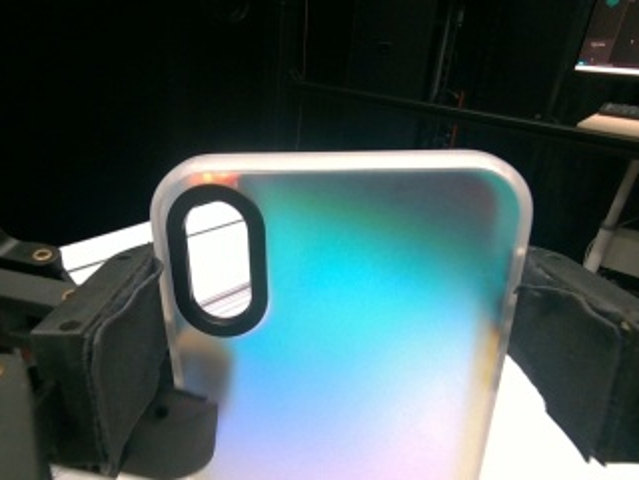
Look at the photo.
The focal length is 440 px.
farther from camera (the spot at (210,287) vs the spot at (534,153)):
The spot at (534,153).
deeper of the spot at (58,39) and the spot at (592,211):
The spot at (592,211).
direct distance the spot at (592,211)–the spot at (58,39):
1660 millimetres.
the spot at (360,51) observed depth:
1816 millimetres.
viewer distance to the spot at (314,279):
85 millimetres.
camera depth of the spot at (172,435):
90 millimetres.
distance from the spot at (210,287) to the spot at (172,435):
337 millimetres.
